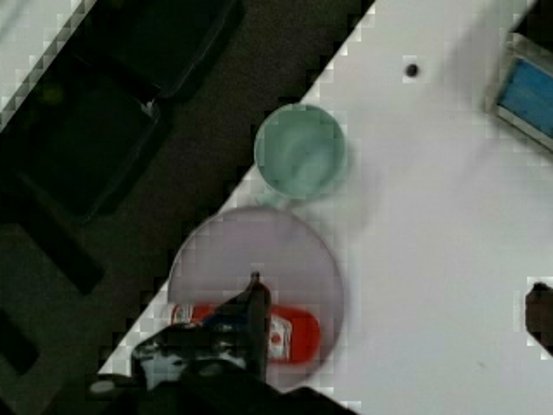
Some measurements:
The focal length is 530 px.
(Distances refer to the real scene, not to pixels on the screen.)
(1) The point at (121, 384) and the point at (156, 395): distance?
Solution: Estimated: 0.8 cm.
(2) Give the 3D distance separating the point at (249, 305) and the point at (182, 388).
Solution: 3.8 cm
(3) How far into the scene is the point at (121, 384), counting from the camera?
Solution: Looks like 9.8 cm.
